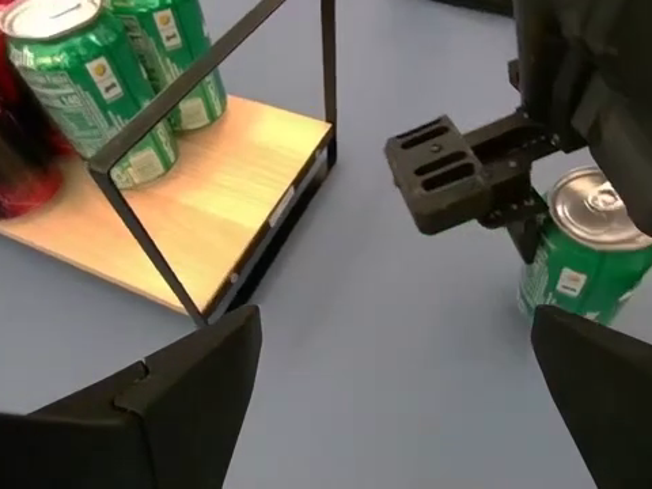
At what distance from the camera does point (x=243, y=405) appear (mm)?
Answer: approximately 96 millimeters
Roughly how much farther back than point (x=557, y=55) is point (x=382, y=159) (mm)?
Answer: approximately 260 millimeters
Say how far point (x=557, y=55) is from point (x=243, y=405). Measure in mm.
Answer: approximately 155 millimeters
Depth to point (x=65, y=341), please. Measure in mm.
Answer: approximately 323 millimeters
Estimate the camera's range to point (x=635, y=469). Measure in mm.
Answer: approximately 69 millimeters
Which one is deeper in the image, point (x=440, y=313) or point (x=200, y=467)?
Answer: point (x=440, y=313)
